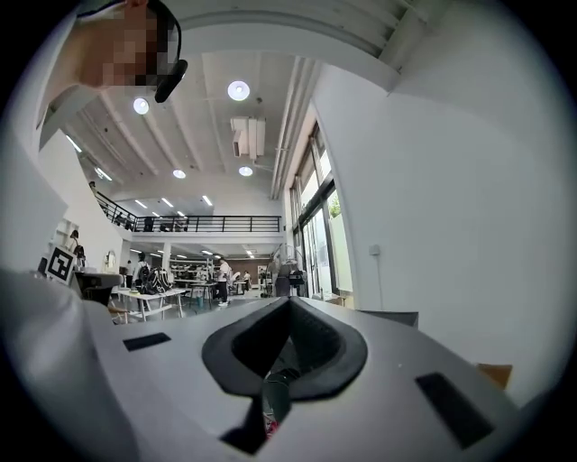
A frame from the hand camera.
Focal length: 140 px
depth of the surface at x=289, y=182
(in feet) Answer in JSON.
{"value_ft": 18.3}
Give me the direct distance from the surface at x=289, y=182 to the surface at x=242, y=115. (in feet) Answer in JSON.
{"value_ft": 10.2}
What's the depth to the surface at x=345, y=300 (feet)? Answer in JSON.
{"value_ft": 6.4}
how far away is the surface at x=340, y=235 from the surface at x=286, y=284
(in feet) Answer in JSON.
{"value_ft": 9.0}
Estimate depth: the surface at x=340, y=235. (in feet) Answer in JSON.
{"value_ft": 7.4}
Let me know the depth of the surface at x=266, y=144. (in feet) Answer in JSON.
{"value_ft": 15.1}
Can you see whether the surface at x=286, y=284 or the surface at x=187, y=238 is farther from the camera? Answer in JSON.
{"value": "surface at x=187, y=238"}
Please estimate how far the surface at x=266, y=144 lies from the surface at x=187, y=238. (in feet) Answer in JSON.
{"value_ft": 17.7}
